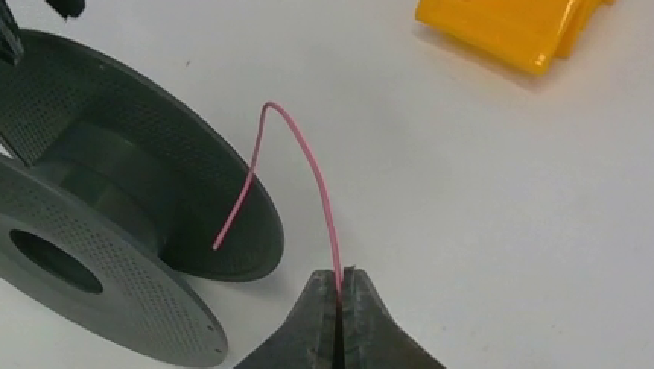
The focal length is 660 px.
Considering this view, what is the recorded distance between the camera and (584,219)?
452mm

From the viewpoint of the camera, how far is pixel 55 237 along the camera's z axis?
0.293m

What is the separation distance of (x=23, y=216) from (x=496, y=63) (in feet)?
1.295

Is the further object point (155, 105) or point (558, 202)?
point (558, 202)

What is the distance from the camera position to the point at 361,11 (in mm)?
598

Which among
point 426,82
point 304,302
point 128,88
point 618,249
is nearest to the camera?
point 304,302

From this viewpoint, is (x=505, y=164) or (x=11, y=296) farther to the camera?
(x=505, y=164)

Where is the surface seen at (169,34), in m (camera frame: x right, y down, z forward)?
(-0.140, -0.135, 0.597)

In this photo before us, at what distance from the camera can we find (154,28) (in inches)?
23.71

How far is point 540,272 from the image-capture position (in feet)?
1.408

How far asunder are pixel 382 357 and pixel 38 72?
0.856 ft

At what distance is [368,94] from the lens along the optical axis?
535 millimetres

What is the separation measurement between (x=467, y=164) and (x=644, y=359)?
179 millimetres

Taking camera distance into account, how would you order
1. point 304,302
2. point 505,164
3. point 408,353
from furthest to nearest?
point 505,164
point 304,302
point 408,353

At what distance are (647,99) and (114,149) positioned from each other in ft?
1.352

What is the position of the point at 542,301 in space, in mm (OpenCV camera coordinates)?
(139, 75, 416)

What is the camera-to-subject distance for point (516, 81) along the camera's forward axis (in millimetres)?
534

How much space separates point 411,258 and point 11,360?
26.6 centimetres

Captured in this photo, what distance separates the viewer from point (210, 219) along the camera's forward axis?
0.331 m

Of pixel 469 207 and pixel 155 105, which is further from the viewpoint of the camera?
pixel 469 207

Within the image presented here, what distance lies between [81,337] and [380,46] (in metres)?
0.332

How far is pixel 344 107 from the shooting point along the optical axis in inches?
20.82

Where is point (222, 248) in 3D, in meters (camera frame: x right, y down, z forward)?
(-0.055, 0.034, 0.348)
